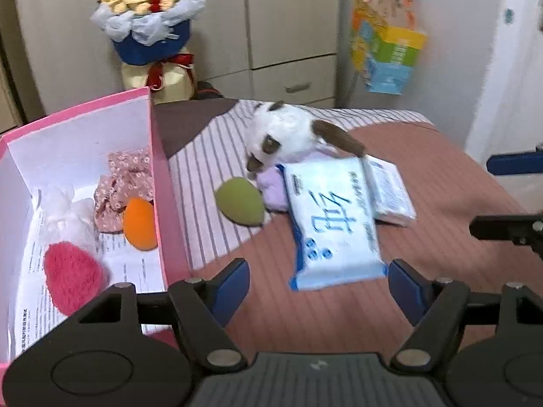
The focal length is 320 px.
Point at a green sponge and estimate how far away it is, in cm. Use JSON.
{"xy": [239, 200], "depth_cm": 29.2}
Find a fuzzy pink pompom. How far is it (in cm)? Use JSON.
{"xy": [74, 272], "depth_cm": 20.0}
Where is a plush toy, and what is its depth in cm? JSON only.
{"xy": [282, 132], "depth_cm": 31.1}
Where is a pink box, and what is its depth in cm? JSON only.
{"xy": [62, 149], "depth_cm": 28.2}
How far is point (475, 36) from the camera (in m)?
0.591
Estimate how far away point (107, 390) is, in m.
0.041
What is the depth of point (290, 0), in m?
0.921
